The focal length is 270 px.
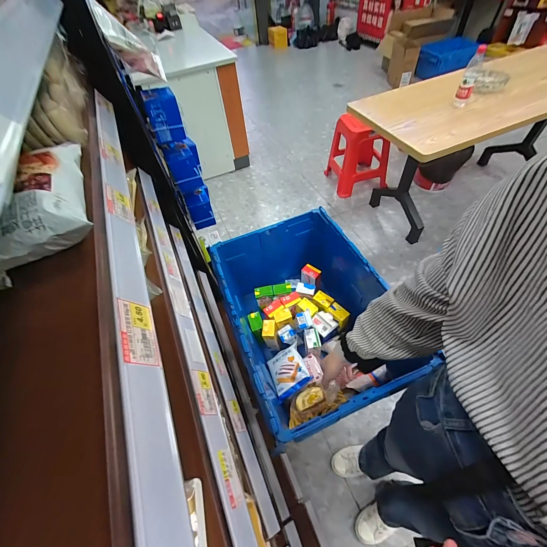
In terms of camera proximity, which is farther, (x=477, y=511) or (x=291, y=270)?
(x=291, y=270)

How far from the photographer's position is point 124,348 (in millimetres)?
230

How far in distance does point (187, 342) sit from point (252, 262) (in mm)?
553

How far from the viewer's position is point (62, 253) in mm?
295

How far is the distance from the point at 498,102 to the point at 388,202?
73.2cm

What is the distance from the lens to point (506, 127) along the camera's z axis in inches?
45.02

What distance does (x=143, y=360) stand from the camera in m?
0.238

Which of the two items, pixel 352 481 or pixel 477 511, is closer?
pixel 477 511

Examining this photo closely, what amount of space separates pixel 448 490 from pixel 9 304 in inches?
22.00

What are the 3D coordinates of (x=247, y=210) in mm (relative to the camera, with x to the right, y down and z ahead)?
(-199, -490, 2069)

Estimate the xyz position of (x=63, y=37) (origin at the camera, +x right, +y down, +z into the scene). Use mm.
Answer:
(-402, -451, 513)

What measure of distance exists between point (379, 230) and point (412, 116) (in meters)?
0.707

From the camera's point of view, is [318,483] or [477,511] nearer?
[477,511]

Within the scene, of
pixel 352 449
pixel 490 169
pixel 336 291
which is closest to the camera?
pixel 336 291

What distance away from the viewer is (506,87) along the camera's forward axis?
1280 millimetres

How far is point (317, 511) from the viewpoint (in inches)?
38.58

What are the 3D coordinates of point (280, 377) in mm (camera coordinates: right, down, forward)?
(21, 311, 797)

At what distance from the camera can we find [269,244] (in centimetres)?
94.4

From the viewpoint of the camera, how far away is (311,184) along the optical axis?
2113 mm

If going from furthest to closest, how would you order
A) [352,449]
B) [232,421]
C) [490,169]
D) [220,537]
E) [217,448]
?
1. [490,169]
2. [352,449]
3. [232,421]
4. [217,448]
5. [220,537]

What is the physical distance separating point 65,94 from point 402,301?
2.229ft

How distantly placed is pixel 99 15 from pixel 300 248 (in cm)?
78.3

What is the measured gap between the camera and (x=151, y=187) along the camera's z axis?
29.28 inches
